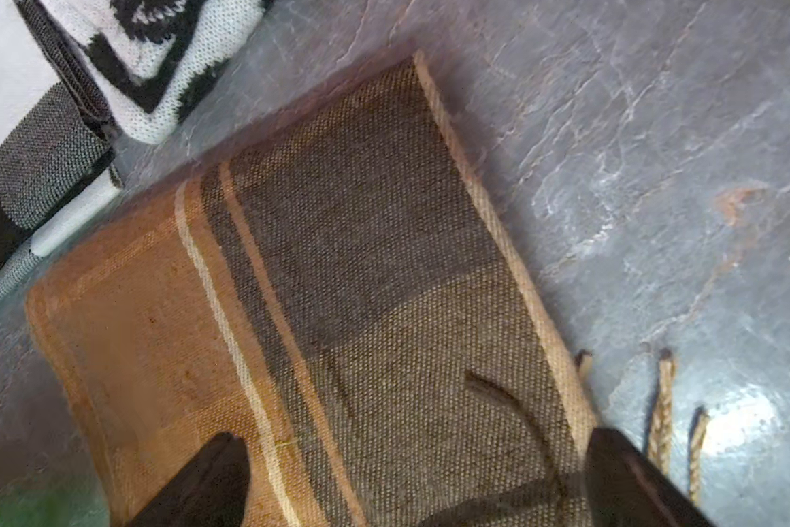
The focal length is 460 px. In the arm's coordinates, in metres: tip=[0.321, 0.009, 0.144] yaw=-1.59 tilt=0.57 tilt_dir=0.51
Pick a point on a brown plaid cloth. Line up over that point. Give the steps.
Brown plaid cloth: at (288, 307)
Where the gripper would land: (490, 334)
Offset right in the image ≈ -0.097 m
Offset up in the image ≈ 0.005 m
Image right, in the arm's axes = (cos(yaw), sin(yaw)) = (cos(-1.59), sin(-1.59)) = (-0.019, -1.000)
Image up, in the arm's axes = (-sin(yaw), cos(yaw)) = (1.000, -0.019)
Move = offset right × image right + offset up × image up = -0.097 × (-0.019, -1.000) + 0.005 × (1.000, -0.019) = (0.007, 0.097) m
Target = tip + move = (0.321, 0.009) + (0.007, 0.097) = (0.328, 0.106) m
Length of the move = √(0.007² + 0.097²) = 0.097 m
Already lined up (within 0.02 m)? 0.097 ≥ 0.02, so no
